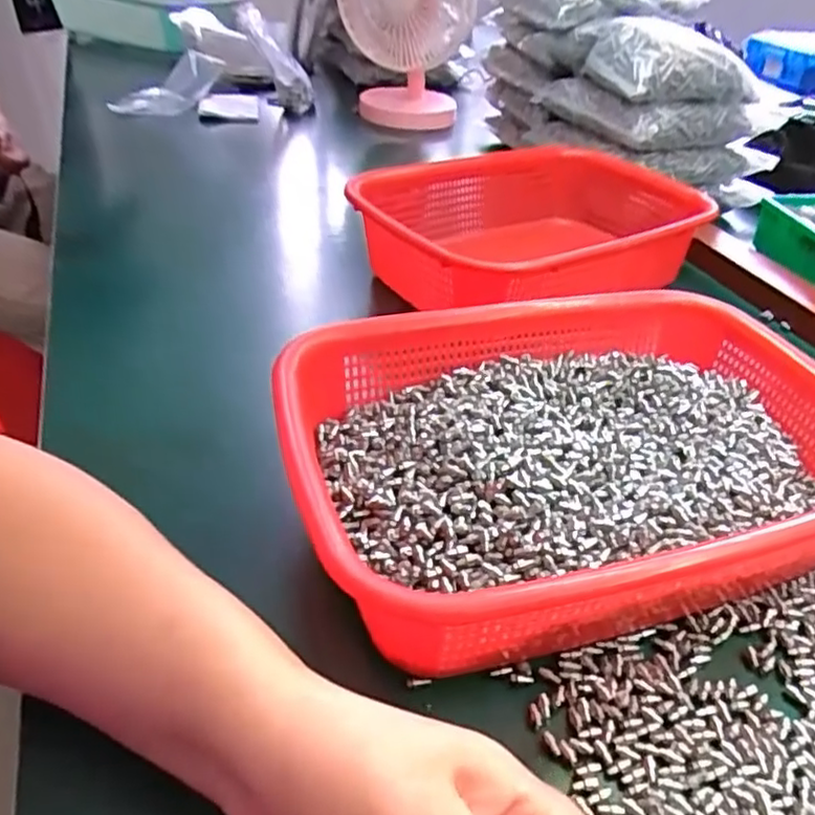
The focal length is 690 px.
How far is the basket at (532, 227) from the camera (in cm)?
60.2
